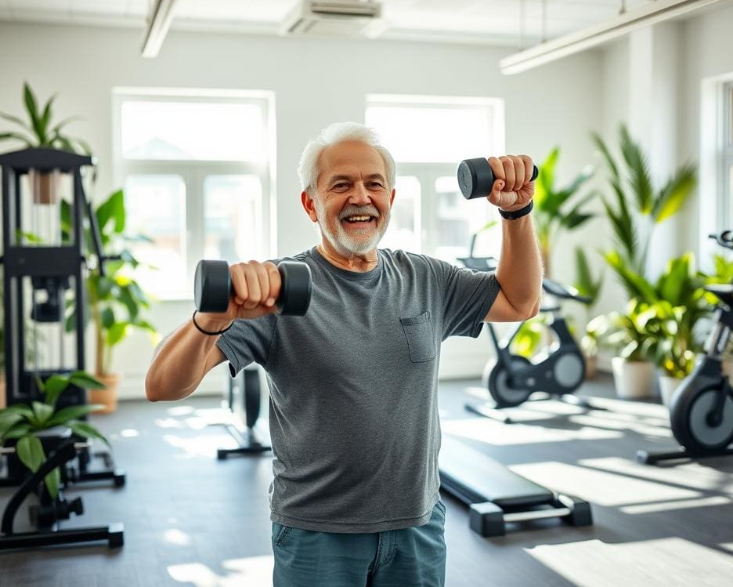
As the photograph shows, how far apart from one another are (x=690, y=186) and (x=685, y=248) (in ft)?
1.85

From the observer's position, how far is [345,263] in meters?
1.58

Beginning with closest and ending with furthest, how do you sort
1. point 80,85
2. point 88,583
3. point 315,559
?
point 315,559
point 88,583
point 80,85

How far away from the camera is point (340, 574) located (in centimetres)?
144

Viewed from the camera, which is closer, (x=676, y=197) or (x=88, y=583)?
(x=88, y=583)

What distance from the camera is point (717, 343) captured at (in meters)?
4.96

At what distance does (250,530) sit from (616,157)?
537cm

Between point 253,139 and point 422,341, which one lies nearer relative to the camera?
point 422,341

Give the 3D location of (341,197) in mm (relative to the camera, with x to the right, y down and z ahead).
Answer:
(-44, -171, 1553)

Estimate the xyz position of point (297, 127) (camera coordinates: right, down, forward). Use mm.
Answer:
(-581, -1390, 7315)

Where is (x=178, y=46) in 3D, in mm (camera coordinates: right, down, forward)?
(-1514, -1991, 7045)

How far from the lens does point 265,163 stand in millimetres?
7526

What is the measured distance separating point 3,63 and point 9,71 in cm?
7

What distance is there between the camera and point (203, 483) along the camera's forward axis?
4.58 metres

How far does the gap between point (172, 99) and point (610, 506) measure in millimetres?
4947

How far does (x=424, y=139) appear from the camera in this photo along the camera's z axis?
793 centimetres

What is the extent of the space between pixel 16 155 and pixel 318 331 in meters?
3.41

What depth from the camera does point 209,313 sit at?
47.6 inches

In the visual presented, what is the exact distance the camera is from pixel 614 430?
223 inches

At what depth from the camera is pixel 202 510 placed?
4.11 metres

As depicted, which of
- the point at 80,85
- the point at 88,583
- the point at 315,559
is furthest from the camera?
the point at 80,85

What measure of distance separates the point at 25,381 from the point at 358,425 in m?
3.60

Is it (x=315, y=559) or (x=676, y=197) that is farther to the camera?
(x=676, y=197)
